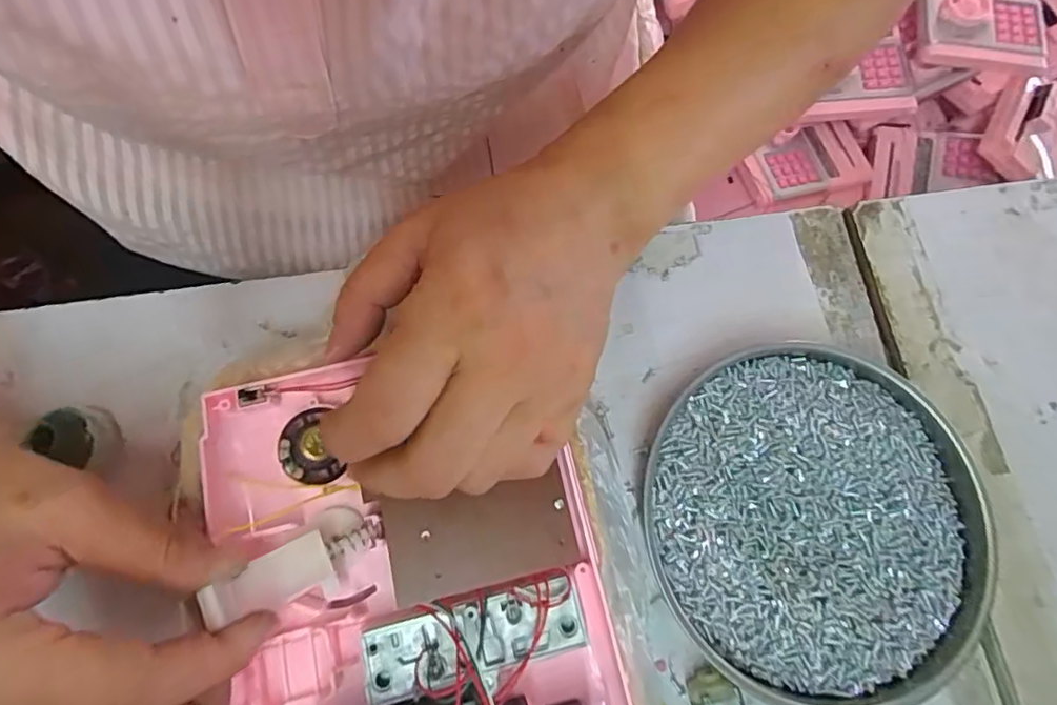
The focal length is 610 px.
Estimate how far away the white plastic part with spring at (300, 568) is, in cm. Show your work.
Edge pixels: (203, 624), (377, 514)
Physical size ≈ 7.1 cm
Size in pixels = √((377 - 203)² + (624 - 514)²) = 206 px
Depth = focal length × physical size / size in pixels = 610 × 7.1 / 206 = 21.0 cm
